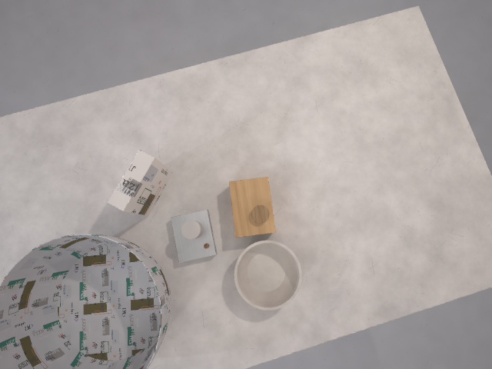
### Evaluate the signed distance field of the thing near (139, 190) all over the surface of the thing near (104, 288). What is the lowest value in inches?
1.5 in

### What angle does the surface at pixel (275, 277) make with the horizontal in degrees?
0 deg

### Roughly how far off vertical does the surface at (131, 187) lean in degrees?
89 deg

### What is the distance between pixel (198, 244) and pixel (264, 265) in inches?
4.4 in

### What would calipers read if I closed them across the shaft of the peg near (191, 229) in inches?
1.1 in

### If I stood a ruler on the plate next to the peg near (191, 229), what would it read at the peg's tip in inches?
1.6 in

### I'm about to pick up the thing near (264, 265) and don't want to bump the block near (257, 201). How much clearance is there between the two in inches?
0.4 in

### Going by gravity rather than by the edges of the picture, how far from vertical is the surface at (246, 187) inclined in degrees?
90 deg

